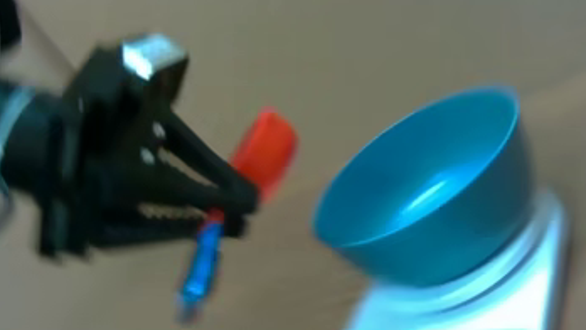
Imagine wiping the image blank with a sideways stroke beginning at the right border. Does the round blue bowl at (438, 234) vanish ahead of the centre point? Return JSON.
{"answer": "yes"}
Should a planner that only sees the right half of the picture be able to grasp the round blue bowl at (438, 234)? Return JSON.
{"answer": "yes"}
